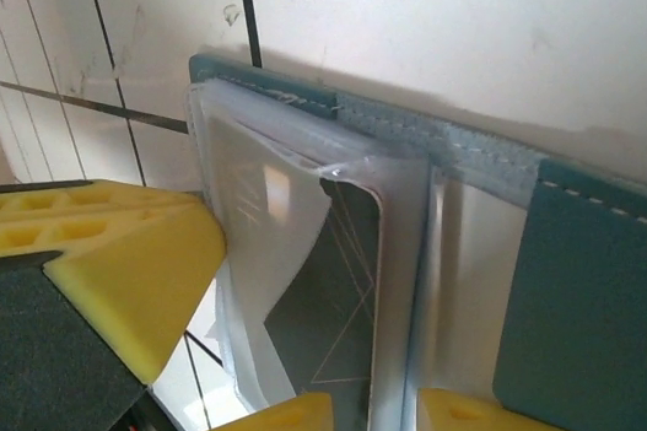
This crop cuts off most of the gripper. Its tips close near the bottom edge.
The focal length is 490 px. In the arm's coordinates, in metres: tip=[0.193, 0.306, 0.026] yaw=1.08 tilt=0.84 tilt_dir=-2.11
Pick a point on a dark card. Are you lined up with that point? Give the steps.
Dark card: pixel (338, 292)
Going straight down, the gripper lands at: (383, 408)
Gap right in the picture ~ -0.012 m
Gap up in the picture ~ 0.022 m
Picture right, in the arm's axes = (cos(yaw), sin(yaw)) = (cos(1.08), sin(1.08)) = (0.471, 0.882)
Picture up, in the arm's axes = (-sin(yaw), cos(yaw)) = (-0.882, 0.471)
Move = gap right * picture right + gap up * picture up = -0.012 * (0.471, 0.882) + 0.022 * (-0.882, 0.471) = (-0.025, 0.000) m
New position = tip + move = (0.193, 0.306) + (-0.025, 0.000) = (0.168, 0.306) m
Length of the move = sqrt((-0.025)**2 + 0.000**2) = 0.025 m
Lined up (within 0.02 m)? 0.025 >= 0.02, so no
